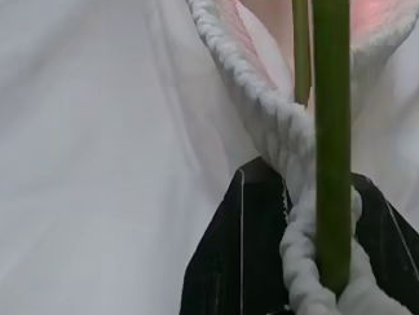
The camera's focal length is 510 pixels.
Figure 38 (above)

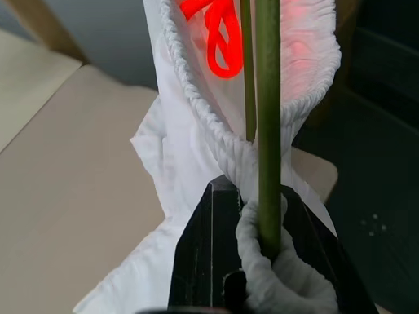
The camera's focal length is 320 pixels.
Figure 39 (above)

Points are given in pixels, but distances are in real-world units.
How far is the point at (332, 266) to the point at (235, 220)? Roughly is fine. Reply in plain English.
The distance is about 1 in.
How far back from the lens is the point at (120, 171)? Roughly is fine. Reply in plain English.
Somewhere near 16 in.
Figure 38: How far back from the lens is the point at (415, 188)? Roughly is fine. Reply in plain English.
It's about 8 in away.
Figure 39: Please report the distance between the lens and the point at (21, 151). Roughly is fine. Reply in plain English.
Close to 19 in.
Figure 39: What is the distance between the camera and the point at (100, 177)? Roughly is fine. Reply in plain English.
Roughly 17 in from the viewpoint.
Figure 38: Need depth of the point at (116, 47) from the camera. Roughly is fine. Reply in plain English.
Close to 9 in.
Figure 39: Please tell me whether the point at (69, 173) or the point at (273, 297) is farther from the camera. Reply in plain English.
The point at (69, 173) is the more distant one.
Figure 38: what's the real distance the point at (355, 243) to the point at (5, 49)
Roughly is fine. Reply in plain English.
Best guess: 7 in.
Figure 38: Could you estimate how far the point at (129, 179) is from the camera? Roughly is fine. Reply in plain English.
Depth: 8 in.
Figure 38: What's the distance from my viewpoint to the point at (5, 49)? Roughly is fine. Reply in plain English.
The camera is 8 in from the point at (5, 49).
